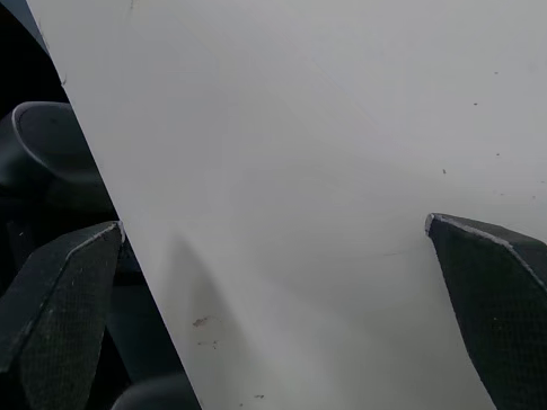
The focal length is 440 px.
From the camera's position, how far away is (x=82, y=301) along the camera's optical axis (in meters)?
0.077

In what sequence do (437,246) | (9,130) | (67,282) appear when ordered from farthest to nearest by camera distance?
(9,130)
(437,246)
(67,282)

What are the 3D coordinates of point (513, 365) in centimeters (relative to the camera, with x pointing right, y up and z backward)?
(3.9, -2.6, -7.6)

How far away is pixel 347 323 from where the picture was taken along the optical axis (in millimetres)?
108

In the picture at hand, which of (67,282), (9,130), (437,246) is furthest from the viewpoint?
(9,130)

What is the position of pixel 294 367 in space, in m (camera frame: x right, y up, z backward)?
(0.005, -0.039, -0.108)

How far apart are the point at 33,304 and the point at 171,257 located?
0.066 metres

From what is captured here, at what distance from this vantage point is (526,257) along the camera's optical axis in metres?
0.075

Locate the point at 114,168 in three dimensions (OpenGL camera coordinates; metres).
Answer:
(-0.056, 0.013, -0.151)

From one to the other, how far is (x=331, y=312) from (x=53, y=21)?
193mm

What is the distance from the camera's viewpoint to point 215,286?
0.122m

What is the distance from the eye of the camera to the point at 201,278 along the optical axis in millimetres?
124

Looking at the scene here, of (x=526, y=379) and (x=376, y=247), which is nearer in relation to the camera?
(x=526, y=379)

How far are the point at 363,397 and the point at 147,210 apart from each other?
0.082 meters

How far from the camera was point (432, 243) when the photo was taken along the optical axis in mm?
108

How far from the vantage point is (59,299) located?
0.220 ft

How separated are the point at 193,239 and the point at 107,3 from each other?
0.133 meters

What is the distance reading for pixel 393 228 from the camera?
11.2 cm

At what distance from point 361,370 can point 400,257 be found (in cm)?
2.8

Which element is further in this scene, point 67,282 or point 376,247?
point 376,247

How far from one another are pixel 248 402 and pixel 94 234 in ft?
0.184

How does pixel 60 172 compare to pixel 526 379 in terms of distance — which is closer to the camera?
pixel 526 379

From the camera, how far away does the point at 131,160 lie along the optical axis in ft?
0.490
